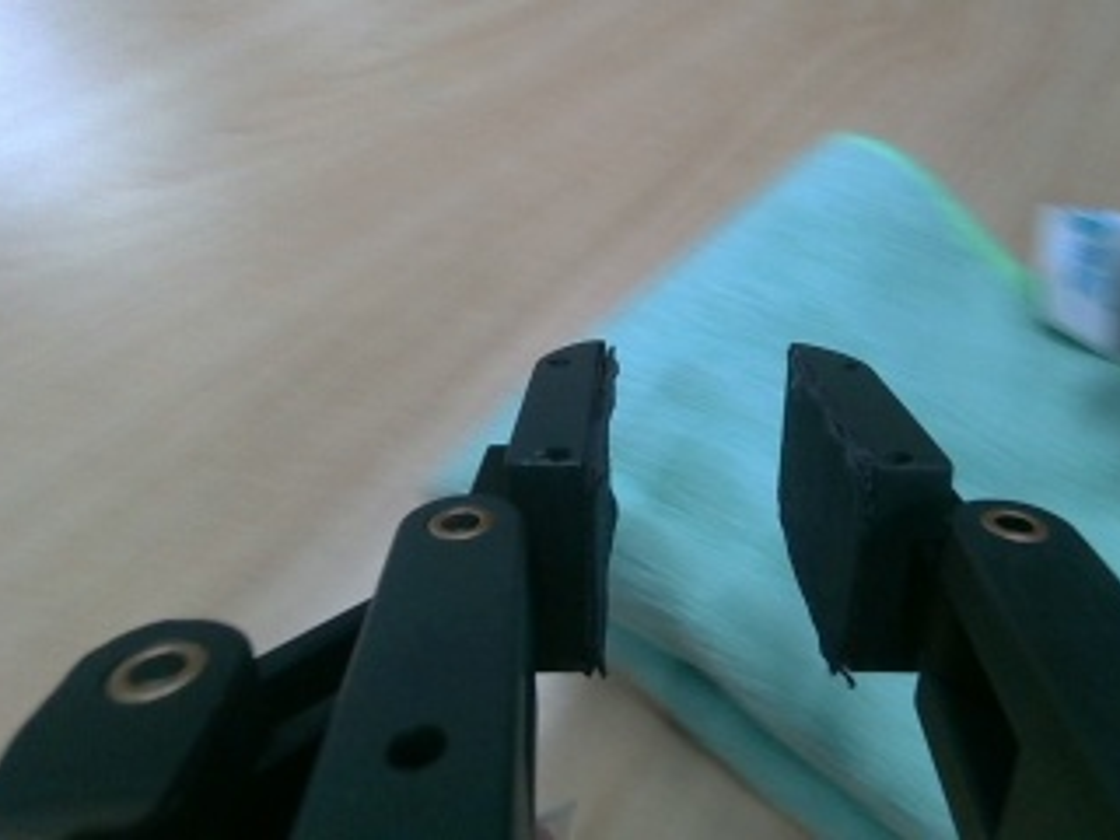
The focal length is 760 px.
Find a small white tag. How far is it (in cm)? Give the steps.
Position in the image: (1097, 243)
Opposite edges: (1073, 333), (1104, 211)
Apparent size = sqrt((1104 - 1073)^2 + (333 - 211)^2) = 126 px
Real size ≈ 2.5 cm
Distance = focal length * real size / apparent size = 760 * 2.5 / 126 = 15.1 cm
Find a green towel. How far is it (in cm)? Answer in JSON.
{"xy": [1072, 439], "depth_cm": 17.1}
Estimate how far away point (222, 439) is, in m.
0.154
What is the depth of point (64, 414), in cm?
15.4
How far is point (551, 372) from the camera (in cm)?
9.6
